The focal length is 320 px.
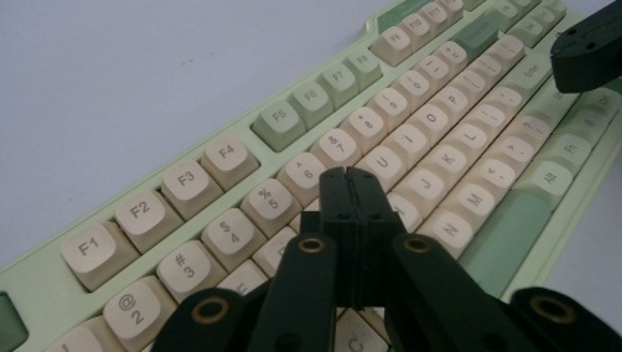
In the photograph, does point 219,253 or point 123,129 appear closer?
point 219,253

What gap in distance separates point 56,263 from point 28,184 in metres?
0.078

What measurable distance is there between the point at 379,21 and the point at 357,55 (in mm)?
38

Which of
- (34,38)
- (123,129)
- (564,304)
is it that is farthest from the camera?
(34,38)

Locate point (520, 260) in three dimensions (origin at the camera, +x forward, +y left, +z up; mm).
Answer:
(126, -84, -34)

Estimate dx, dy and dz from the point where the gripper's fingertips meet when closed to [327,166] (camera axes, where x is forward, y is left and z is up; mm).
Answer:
(28, 3, 11)

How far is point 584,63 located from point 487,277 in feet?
0.346

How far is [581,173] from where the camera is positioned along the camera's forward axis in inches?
6.07

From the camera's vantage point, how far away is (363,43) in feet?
0.596

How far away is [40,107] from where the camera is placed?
0.190m

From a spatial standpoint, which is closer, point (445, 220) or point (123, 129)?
point (445, 220)

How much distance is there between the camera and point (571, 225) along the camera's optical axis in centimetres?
14.1

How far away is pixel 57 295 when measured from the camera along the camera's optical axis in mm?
110

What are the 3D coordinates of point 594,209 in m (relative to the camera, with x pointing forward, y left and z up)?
(0.168, -0.152, -0.018)

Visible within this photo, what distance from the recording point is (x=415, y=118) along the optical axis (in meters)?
0.159

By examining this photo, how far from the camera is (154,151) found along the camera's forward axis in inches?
6.85

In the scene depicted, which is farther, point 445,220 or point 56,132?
point 56,132

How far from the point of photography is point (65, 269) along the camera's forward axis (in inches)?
4.52

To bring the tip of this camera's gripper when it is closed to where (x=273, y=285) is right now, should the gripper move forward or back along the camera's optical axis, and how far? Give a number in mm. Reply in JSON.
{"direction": "back", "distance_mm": 52}

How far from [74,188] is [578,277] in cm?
25.3

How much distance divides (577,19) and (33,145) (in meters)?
0.354

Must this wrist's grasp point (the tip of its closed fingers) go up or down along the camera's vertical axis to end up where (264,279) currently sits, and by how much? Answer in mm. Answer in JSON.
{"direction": "down", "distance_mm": 31}

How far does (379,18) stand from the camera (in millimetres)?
190

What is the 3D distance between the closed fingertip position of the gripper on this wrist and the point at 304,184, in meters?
0.025

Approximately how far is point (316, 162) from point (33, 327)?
0.115 m

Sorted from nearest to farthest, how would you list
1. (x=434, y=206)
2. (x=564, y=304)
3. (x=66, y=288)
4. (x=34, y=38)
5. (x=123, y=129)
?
(x=564, y=304) < (x=66, y=288) < (x=434, y=206) < (x=123, y=129) < (x=34, y=38)

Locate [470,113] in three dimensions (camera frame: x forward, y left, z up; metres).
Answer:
(0.168, -0.085, 0.033)
